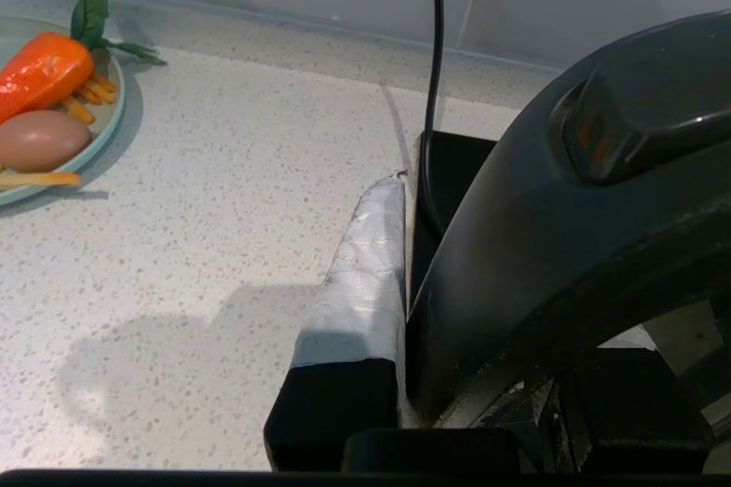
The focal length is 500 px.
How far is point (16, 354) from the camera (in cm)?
29.1
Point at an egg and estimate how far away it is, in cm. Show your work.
Position in the image: (35, 142)
Edge pixels: (40, 111), (40, 172)
Size in the image = 172 − 111 = 61 px
Real size ≈ 4.3 cm
Depth = focal length × real size ÷ size in the image = 500 × 4.3 ÷ 61 = 35.2 cm
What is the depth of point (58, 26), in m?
0.411
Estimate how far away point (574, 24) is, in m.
0.446
